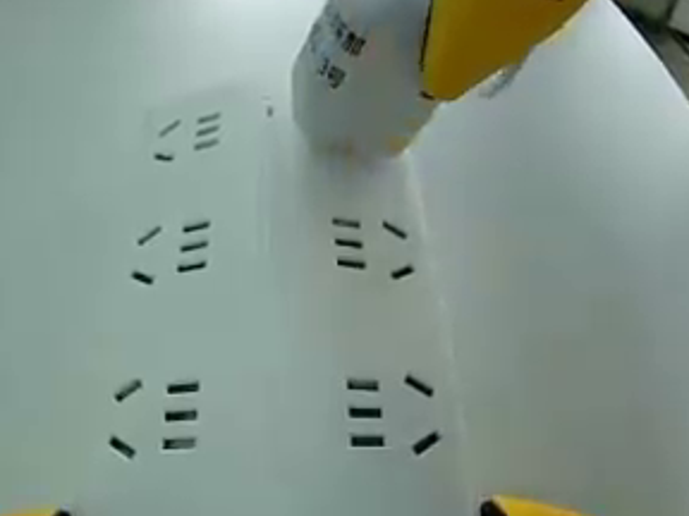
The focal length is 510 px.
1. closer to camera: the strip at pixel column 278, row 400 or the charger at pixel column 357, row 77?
the strip
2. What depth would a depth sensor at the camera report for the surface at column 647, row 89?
25.7 centimetres
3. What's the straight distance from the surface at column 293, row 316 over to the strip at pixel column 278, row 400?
2.0 centimetres
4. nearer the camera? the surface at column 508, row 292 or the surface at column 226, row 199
the surface at column 226, row 199
